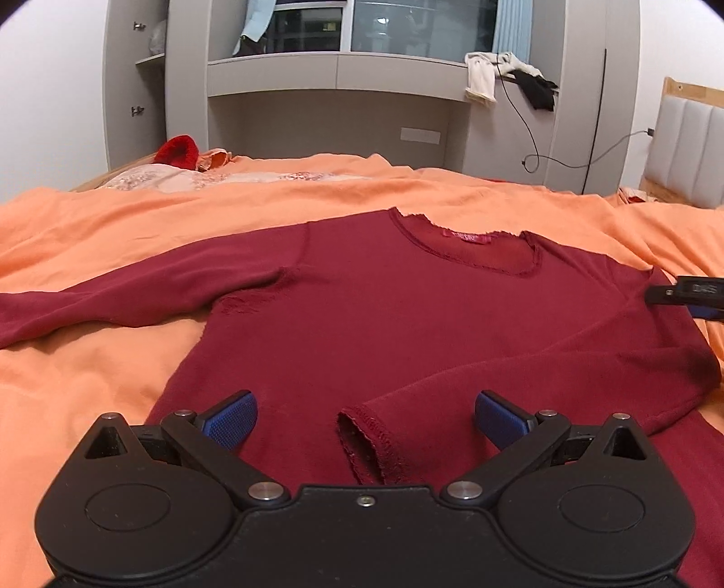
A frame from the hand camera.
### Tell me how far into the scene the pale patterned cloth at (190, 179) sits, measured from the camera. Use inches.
Approximately 28.7 in.

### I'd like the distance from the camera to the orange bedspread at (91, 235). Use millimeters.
Somewhere near 342 mm.

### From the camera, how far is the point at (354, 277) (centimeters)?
The point at (354, 277) sits about 28.5 cm away.

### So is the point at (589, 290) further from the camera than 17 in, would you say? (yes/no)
No.

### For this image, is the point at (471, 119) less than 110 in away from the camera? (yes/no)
Yes.

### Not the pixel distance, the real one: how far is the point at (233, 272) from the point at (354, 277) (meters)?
~0.104 m

